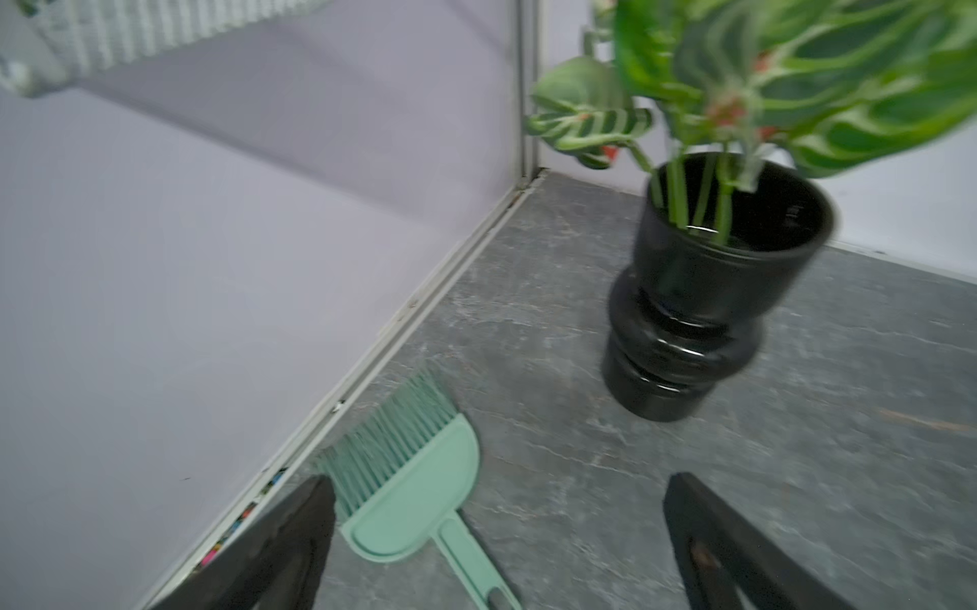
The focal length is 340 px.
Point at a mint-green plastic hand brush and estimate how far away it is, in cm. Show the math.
Pixel: (418, 486)
Opposite edges: (344, 539), (474, 487)
Apparent size = √((474 - 344)² + (539 - 487)²) = 140 px
Real size ≈ 10.3 cm
Depth = focal length × real size / apparent size = 340 × 10.3 / 140 = 25.0 cm
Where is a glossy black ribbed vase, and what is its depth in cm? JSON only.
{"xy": [698, 316], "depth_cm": 21.1}
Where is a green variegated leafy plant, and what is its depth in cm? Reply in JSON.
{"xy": [792, 80], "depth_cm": 9.0}
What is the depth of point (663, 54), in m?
0.107
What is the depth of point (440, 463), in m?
0.281
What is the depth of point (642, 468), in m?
0.274
